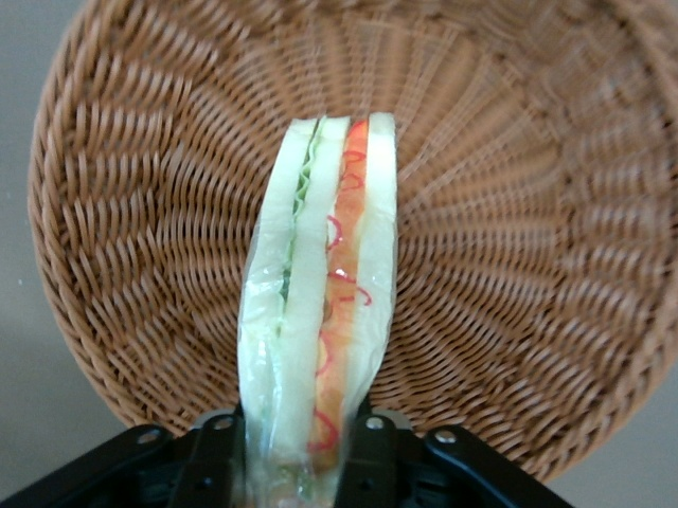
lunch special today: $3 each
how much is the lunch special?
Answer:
3 dollars each
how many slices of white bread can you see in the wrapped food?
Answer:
there are three slices of white bread.
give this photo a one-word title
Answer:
sandwich
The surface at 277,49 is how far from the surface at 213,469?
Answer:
About 18 centimeters.
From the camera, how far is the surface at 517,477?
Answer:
About 9 centimeters.
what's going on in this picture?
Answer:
a black gripper is holding a plastic-wrapped sandwich over a round brown wicker basket.
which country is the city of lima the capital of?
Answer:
lima is the capital of peru.
